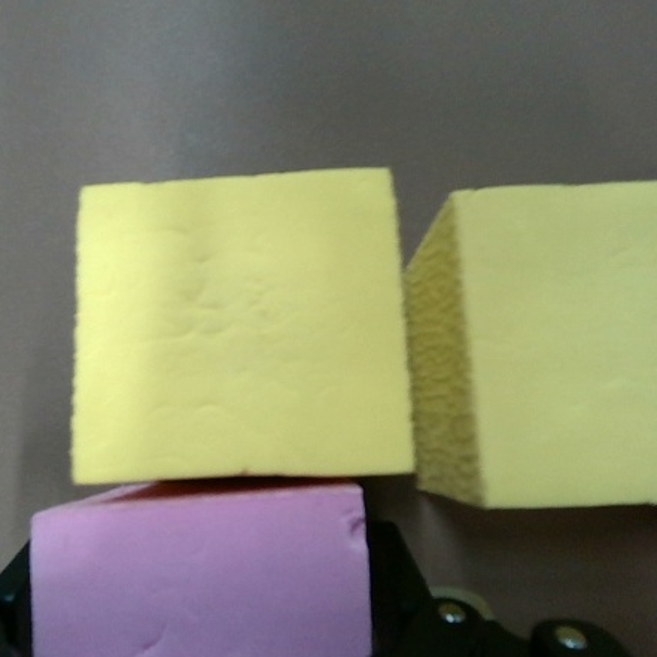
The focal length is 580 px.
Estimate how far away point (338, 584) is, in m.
0.106
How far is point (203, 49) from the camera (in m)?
0.189
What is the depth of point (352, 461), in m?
0.102
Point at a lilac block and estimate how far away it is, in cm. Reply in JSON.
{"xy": [227, 583], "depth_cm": 10.6}
